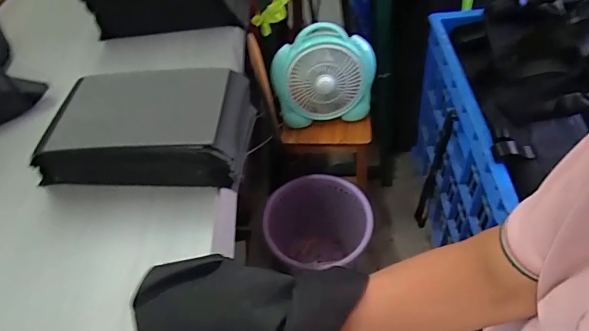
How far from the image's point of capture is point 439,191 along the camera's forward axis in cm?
112.0

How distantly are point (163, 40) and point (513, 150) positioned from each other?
675 mm

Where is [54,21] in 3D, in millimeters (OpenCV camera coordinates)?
(-468, -281, 822)

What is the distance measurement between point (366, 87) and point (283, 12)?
26.2cm

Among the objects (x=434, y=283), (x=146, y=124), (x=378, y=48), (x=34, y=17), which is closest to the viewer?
(x=434, y=283)

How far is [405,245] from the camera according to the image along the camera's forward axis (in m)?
1.257

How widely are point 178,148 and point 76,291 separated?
0.213m

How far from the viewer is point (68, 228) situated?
0.568m

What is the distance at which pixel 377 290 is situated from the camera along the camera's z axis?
0.354m

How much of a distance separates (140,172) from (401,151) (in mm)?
1076

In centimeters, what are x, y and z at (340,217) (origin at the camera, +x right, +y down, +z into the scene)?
(12.8, 14.4, 116.7)

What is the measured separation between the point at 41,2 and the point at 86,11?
0.323 feet

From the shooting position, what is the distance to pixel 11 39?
833mm

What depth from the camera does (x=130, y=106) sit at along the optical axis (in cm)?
57.0

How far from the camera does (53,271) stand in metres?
0.533

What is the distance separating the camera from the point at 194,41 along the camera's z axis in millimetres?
846

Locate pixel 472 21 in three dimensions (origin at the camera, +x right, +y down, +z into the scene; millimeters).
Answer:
(433, -350, 1026)

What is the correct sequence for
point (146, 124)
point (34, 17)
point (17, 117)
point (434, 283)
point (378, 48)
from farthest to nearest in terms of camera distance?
point (378, 48), point (34, 17), point (17, 117), point (146, 124), point (434, 283)

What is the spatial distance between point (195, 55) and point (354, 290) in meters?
0.672

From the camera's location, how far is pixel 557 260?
0.986 ft

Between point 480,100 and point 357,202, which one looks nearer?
point 480,100

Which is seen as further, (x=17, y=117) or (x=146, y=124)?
(x=17, y=117)

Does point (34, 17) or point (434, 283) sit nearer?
point (434, 283)
